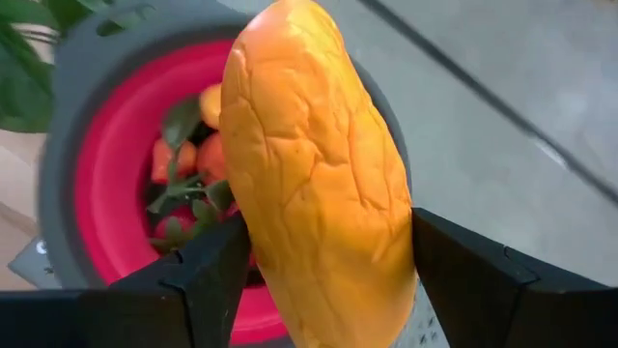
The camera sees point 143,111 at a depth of 0.20 m.
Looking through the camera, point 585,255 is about 1.57 m away.
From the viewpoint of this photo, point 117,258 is 0.17 m away.
